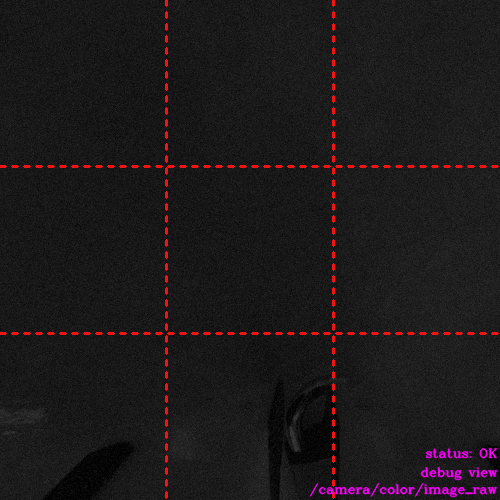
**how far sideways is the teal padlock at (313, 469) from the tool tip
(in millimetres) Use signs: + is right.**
2

